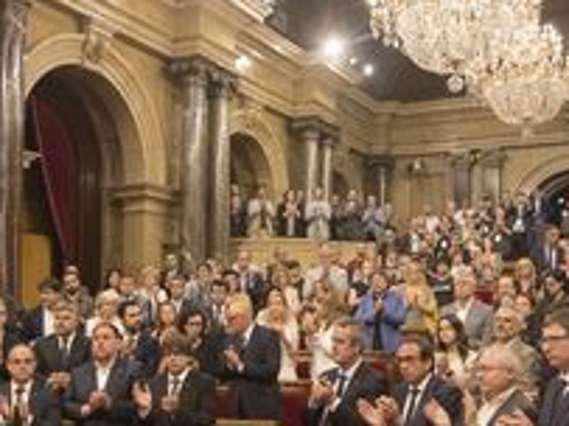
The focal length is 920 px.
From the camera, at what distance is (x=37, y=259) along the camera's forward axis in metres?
11.2

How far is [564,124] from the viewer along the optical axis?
17050 millimetres

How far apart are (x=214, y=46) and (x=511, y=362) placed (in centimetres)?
985

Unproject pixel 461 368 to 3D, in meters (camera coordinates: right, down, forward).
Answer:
(0.97, 0.86, 4.94)

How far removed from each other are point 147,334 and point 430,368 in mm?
2774

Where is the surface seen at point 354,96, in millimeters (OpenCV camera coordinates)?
(1325, -2143, 17142)

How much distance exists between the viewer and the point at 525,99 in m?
10.5

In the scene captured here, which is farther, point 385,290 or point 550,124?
point 550,124

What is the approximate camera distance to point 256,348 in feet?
18.4

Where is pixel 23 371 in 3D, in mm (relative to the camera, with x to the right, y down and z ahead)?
(-1246, 766, 4431)

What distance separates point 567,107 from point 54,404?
1228cm

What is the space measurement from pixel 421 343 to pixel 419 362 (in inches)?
3.5

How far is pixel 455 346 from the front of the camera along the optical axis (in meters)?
5.54

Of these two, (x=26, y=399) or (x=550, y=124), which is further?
(x=550, y=124)

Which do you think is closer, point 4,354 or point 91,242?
point 4,354

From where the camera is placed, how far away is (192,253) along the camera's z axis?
11768 mm

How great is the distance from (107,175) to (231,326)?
252 inches

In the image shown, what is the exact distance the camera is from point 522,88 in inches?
408

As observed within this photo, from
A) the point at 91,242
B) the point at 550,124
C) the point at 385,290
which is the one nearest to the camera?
the point at 385,290

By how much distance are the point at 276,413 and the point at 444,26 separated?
402 cm

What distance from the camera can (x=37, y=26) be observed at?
10007 millimetres

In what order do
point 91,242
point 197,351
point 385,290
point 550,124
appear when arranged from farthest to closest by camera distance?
point 550,124 → point 91,242 → point 385,290 → point 197,351

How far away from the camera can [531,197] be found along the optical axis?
15.0 m
